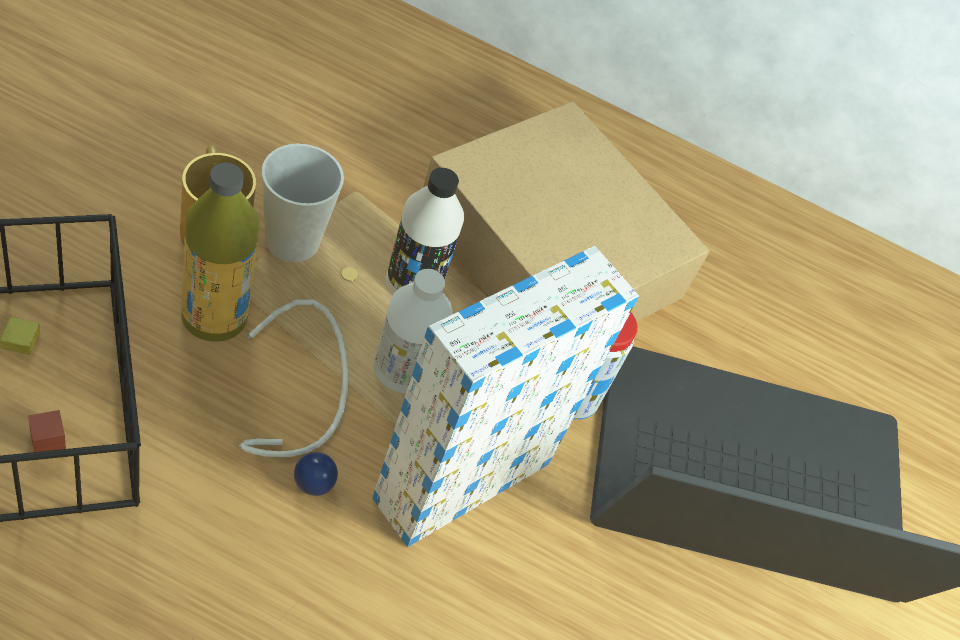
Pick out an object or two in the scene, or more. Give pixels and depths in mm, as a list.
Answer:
- box [566,209]: 1417 mm
- bottle [409,327]: 1251 mm

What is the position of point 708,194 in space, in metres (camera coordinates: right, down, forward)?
(0.291, -0.160, 1.613)

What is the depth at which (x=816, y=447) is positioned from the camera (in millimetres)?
1403

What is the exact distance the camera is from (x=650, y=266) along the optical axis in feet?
4.58

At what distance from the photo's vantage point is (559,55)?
65.04 inches

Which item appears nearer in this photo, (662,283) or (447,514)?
(447,514)

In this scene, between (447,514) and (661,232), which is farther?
(661,232)

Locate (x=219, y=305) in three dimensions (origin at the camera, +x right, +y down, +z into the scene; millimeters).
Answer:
(-262, -15, 1274)

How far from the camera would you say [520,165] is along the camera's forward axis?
1.44 m

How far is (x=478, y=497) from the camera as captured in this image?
1257 millimetres

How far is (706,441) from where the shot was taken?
137.3cm

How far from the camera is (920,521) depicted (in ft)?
4.56

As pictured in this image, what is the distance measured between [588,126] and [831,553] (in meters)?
0.58

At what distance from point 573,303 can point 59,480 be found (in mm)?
521

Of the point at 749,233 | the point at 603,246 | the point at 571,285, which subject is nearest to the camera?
the point at 571,285

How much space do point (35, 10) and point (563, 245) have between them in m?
0.71

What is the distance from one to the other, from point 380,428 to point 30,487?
343mm

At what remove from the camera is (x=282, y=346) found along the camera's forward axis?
1.34 m
